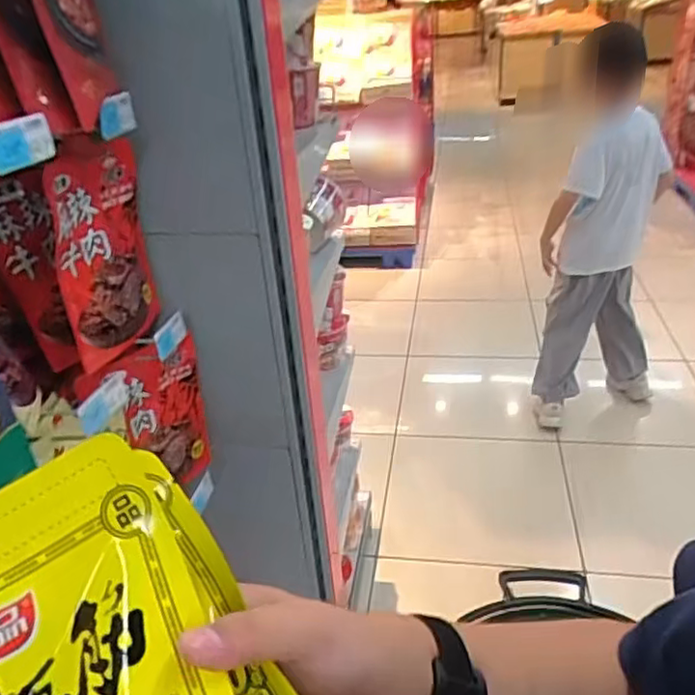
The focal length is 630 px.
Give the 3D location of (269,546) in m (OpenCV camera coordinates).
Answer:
(-0.159, 0.408, 1.292)

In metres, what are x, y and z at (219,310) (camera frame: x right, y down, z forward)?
(-0.210, -0.061, 1.036)

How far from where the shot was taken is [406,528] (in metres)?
2.24

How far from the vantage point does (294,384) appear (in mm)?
1099

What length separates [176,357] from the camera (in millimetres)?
1002

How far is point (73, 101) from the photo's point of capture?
64.7 centimetres

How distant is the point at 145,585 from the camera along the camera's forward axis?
25.7cm

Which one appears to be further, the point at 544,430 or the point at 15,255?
the point at 544,430

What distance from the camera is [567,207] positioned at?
2.42 m

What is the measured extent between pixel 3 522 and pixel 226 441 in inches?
35.31

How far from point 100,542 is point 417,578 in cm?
182.5

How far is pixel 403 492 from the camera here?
7.400 feet

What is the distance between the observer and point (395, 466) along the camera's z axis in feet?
7.27

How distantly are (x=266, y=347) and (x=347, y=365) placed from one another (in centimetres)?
55.1

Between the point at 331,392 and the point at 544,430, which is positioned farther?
the point at 544,430

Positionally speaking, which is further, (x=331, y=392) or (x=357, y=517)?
(x=357, y=517)

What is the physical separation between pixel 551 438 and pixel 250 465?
1697mm

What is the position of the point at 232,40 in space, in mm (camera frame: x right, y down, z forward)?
(-139, -371, 763)

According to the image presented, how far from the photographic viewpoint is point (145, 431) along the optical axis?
1.00 meters

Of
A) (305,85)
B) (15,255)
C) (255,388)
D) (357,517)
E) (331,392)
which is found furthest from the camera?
(357,517)

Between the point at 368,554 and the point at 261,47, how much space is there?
1.68m

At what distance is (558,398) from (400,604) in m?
1.15

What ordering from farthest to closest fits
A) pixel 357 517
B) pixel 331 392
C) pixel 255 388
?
pixel 357 517 > pixel 331 392 > pixel 255 388
